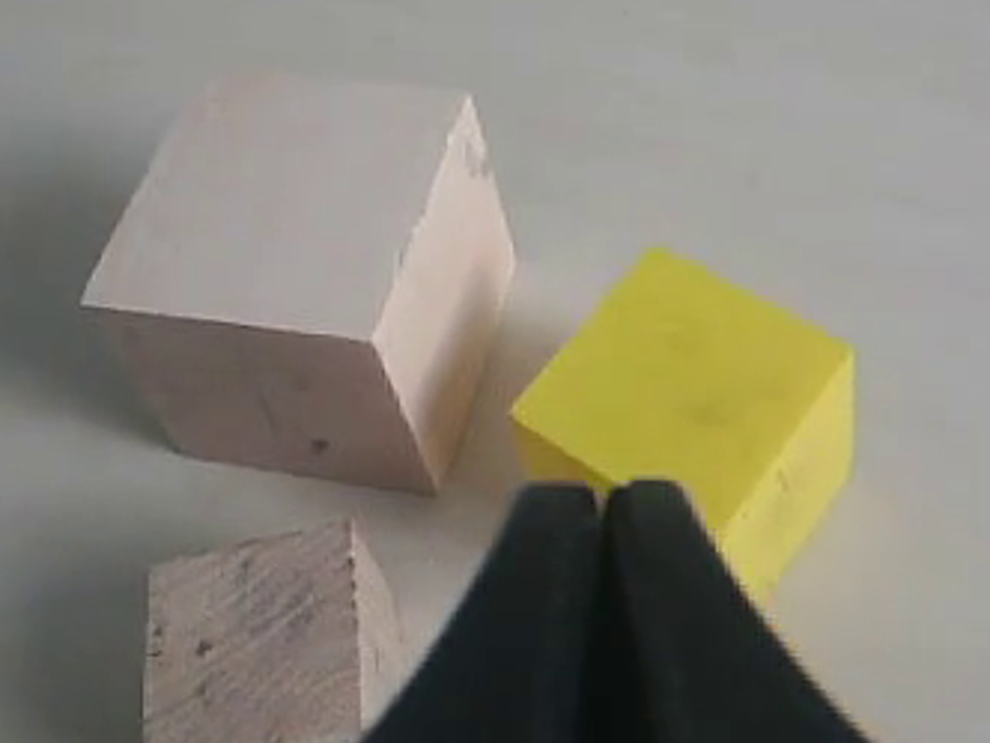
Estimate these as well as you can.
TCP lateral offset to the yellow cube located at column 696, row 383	2.8 centimeters right
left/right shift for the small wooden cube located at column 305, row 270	6.6 centimeters left
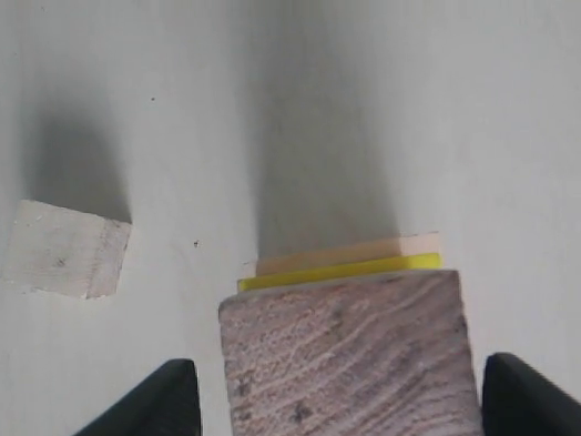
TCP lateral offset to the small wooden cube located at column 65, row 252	12.4 centimeters left
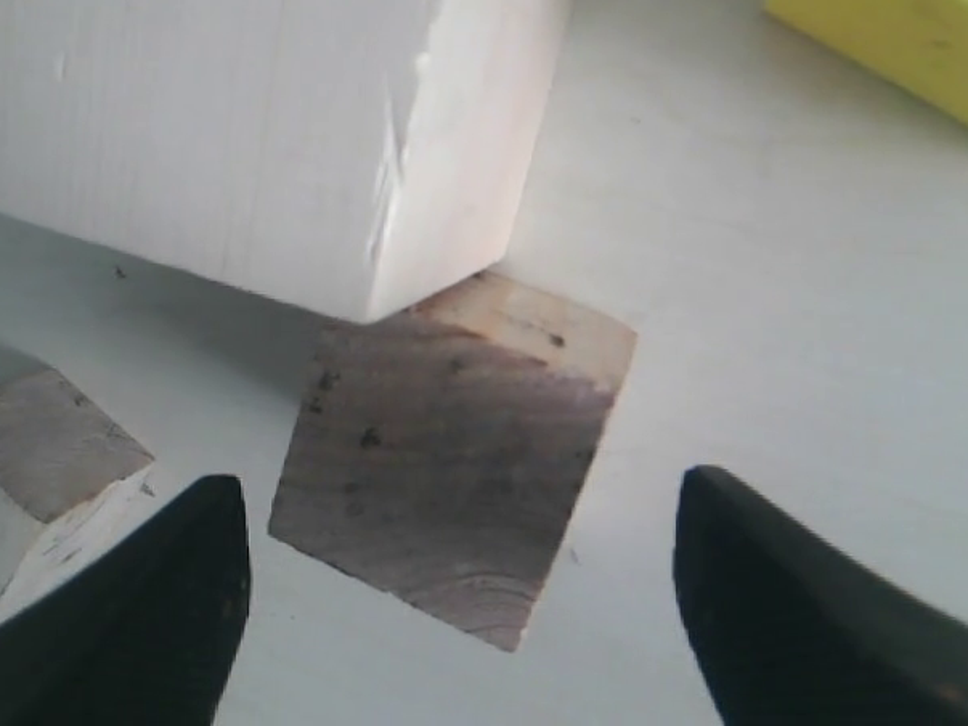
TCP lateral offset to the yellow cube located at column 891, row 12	5.8 centimeters right
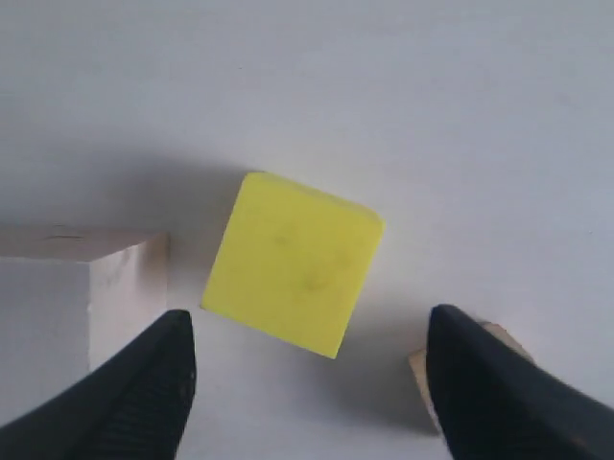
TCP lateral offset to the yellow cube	0.4 centimeters left
